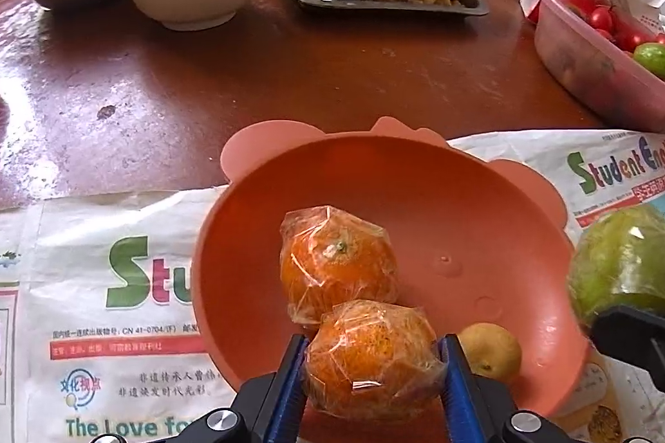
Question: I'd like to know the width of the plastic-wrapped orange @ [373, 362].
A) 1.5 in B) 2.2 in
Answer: A

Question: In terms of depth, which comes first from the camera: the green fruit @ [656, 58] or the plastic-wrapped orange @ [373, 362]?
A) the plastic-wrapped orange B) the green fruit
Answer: A

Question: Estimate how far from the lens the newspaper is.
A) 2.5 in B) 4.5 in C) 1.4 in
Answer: B

